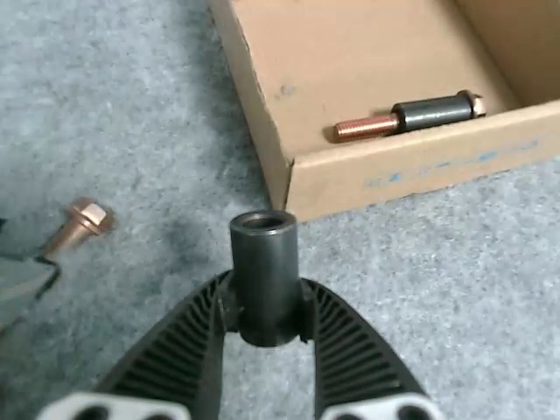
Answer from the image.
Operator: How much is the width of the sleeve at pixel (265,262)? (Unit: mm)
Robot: 19 mm
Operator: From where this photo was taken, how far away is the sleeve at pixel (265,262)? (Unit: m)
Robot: 0.11 m
